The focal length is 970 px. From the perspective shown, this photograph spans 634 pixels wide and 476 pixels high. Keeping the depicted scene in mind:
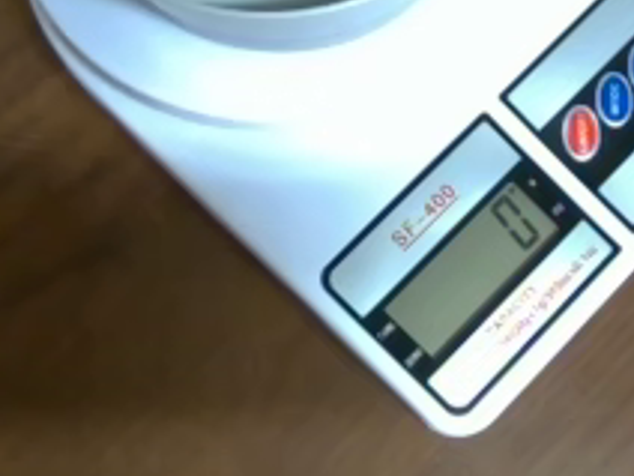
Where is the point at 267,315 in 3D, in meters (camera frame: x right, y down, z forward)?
(-0.013, 0.023, 0.286)

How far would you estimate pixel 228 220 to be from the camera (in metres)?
0.271

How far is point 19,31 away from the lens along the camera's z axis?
31.3 cm

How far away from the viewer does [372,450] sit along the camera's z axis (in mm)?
275

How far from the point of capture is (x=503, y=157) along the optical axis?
0.272 meters

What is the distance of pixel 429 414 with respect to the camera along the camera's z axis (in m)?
0.260

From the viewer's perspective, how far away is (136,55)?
0.269 m

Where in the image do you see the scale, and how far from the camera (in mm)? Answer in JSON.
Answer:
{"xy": [456, 127], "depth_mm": 273}

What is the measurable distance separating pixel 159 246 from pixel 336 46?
0.262ft

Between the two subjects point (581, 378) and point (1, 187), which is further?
point (1, 187)

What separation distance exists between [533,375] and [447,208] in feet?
0.171

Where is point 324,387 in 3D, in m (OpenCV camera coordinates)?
(0.003, 0.043, 0.280)

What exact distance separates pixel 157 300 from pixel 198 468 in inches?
1.96

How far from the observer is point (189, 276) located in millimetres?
291

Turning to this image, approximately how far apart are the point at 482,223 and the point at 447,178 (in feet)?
0.053

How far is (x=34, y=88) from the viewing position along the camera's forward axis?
30.8cm
